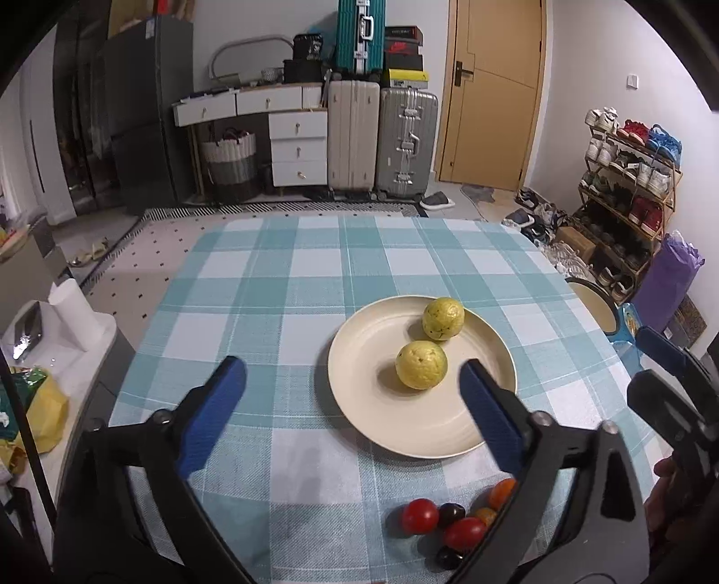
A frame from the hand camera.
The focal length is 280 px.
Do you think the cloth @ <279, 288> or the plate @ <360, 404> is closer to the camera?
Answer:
plate
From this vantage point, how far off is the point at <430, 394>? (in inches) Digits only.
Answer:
11.6
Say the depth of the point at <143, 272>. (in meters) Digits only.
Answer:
1.261
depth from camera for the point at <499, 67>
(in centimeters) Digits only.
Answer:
164.5
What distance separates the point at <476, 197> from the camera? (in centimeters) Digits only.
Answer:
218.5
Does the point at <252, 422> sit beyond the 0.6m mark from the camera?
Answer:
No
